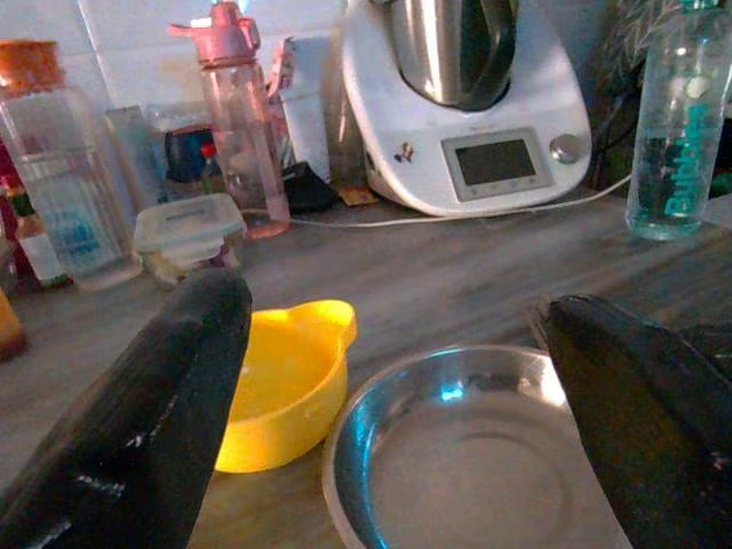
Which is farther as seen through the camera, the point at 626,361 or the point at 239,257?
the point at 239,257

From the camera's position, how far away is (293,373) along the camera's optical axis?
0.29m

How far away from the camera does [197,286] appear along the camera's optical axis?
0.09 metres

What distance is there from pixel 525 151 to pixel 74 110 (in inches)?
19.58

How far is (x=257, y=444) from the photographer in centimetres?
21.6

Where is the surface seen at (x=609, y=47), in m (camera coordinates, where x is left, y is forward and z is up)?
(-0.393, 0.764, 0.368)

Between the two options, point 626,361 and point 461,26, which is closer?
point 626,361

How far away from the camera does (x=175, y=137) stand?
2.025ft

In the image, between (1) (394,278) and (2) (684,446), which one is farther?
(1) (394,278)

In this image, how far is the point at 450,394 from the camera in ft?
0.89

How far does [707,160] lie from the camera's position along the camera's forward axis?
424mm

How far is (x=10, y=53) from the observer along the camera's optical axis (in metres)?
0.41

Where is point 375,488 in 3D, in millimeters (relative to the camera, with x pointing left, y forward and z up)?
(-2, 221, -105)

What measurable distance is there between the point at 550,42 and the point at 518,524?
2.030ft

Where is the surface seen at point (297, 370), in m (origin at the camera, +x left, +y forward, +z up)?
(0.046, 0.287, -0.062)

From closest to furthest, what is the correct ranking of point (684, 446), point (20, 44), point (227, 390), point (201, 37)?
point (684, 446) < point (227, 390) < point (20, 44) < point (201, 37)

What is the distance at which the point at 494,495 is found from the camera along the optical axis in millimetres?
220

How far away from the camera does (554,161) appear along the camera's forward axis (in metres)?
0.56

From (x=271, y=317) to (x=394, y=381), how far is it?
0.09m

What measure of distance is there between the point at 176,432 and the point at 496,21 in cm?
53.6

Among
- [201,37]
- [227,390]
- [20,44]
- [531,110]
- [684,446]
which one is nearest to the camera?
[684,446]

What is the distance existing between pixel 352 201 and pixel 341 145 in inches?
3.81

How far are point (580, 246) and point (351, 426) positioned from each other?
0.33 metres
